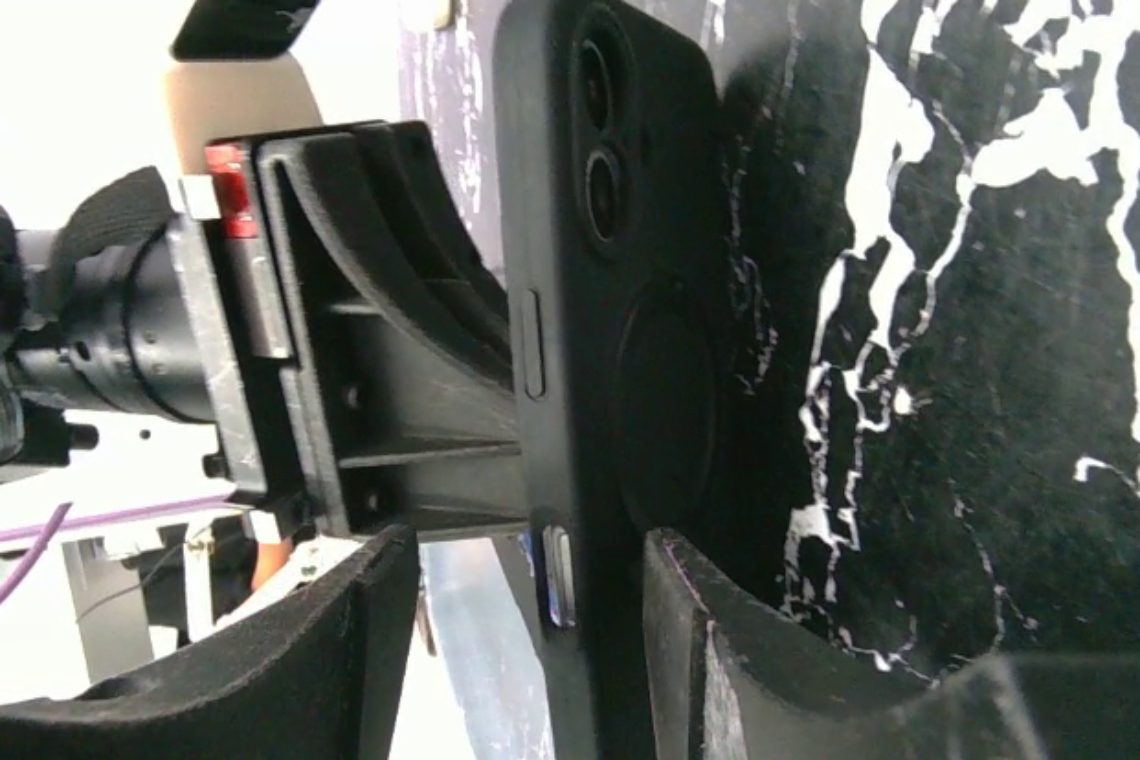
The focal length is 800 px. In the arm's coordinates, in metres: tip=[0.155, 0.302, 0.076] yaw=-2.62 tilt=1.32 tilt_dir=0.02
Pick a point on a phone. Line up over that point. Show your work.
Phone: pixel (606, 90)
Going straight down, the gripper lands at: (812, 499)
Gap right in the picture ≈ -0.017 m
Gap up in the picture ≈ 0.078 m
Picture right, in the arm's axes = (cos(yaw), sin(yaw)) = (cos(-2.62), sin(-2.62)) = (-0.867, -0.498)
Picture up, in the arm's axes = (-sin(yaw), cos(yaw)) = (0.498, -0.867)
Move = gap right × picture right + gap up × picture up = -0.017 × (-0.867, -0.498) + 0.078 × (0.498, -0.867) = (0.054, -0.059) m
Goal = tip + move = (0.155, 0.302) + (0.054, -0.059) = (0.209, 0.243) m
Length of the move = √(0.054² + (-0.059)²) = 0.080 m
Lined up before moving (within 0.02 m)? 0.080 ≥ 0.02, so no
